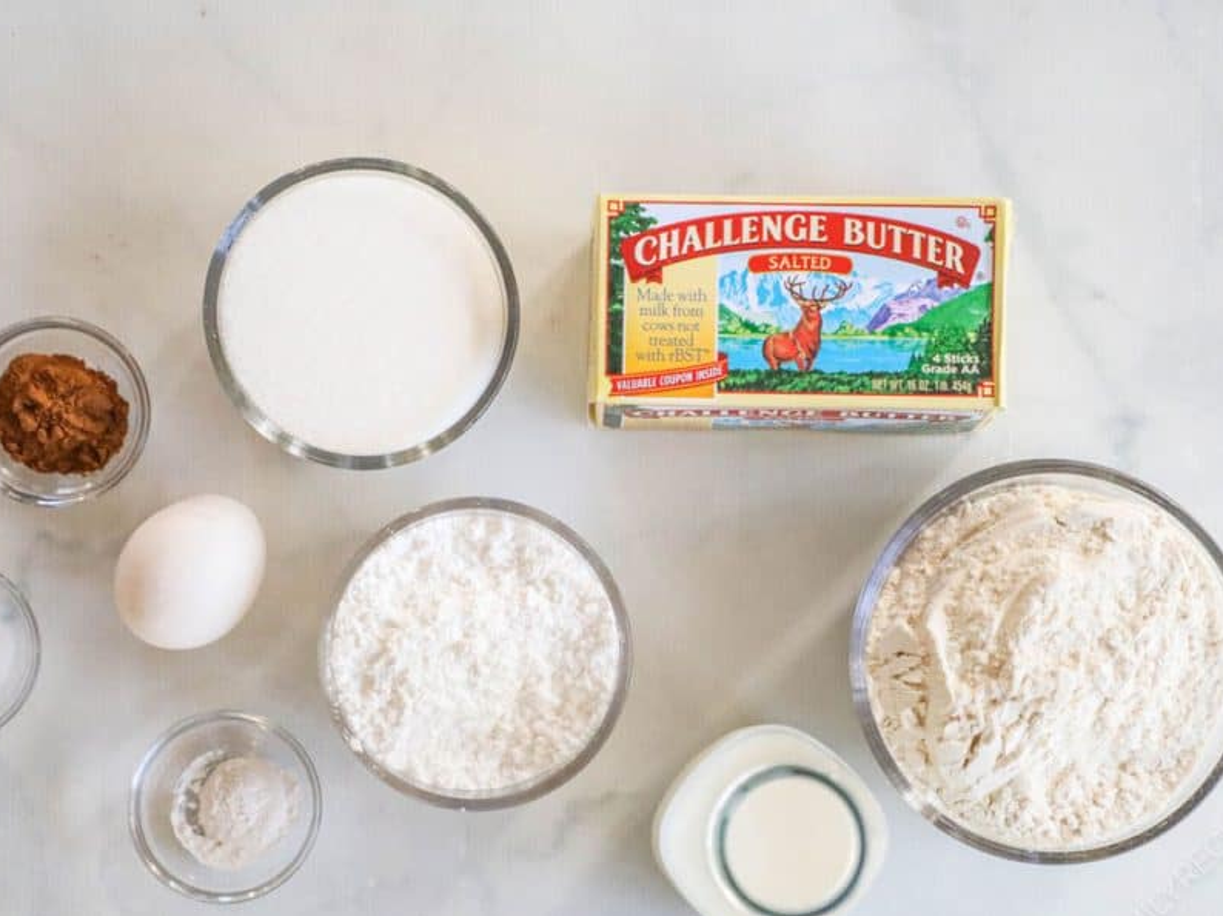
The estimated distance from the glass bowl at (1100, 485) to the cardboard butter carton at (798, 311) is 11.6 centimetres.
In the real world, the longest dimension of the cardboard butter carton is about 12.7 centimetres.
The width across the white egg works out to 4.4 centimetres.
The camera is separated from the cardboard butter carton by 48.6 centimetres.
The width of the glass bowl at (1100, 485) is 12.8 centimetres.
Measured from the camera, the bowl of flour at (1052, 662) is 46.1 centimetres away.
